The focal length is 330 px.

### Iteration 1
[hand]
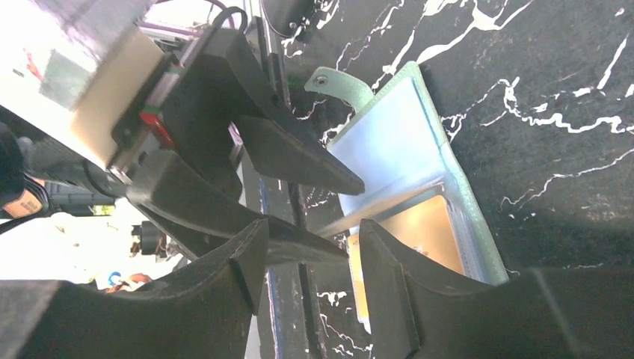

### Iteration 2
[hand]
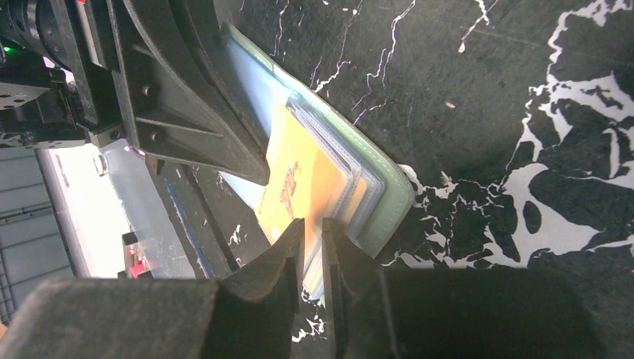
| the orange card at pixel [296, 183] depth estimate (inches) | 6.5 |
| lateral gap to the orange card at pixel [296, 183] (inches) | left: 0.1 |
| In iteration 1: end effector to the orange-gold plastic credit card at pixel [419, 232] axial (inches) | 0.3 |
